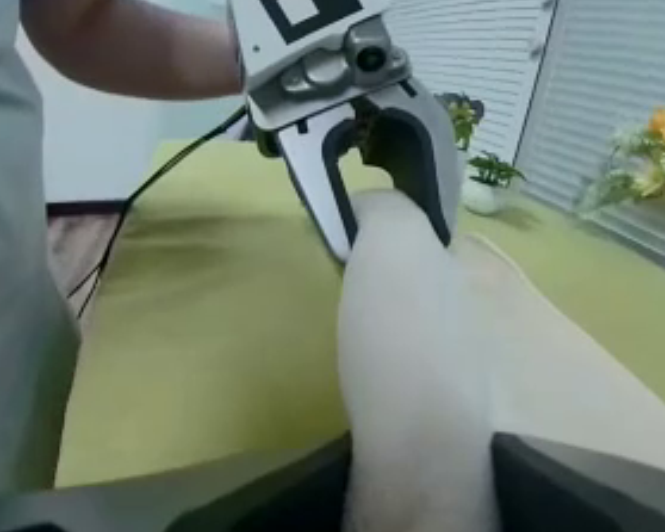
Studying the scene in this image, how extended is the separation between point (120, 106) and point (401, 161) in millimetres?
2357

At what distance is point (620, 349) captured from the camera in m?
0.202

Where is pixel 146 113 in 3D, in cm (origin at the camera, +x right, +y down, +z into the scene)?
(-114.7, -88.9, 205.7)

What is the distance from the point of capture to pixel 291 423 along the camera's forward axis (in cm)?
15.3

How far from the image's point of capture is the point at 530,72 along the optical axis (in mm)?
548

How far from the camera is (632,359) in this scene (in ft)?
0.628

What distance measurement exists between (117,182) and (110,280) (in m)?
2.364

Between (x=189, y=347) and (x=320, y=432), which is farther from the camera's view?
(x=189, y=347)

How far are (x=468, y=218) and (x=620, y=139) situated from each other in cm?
25.8

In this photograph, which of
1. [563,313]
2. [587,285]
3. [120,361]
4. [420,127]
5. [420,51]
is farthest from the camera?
[420,51]

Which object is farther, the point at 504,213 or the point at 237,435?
the point at 504,213

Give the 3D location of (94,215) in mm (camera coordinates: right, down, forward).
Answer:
(-1581, -313, 2277)

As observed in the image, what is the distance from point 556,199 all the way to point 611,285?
29.6 cm

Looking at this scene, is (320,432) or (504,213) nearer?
(320,432)

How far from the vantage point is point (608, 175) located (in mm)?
391

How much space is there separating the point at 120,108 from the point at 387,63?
237.1 cm

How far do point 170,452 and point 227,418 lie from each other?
0.027 m

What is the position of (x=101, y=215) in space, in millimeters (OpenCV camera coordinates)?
(-1535, -314, 2290)

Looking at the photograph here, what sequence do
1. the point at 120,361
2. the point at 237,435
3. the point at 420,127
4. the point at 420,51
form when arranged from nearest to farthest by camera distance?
the point at 237,435 < the point at 120,361 < the point at 420,127 < the point at 420,51

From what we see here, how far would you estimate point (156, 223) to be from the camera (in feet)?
1.062

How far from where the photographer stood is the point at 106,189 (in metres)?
2.191

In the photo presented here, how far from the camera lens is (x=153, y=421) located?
14.7cm

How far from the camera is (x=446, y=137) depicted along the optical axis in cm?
21.3
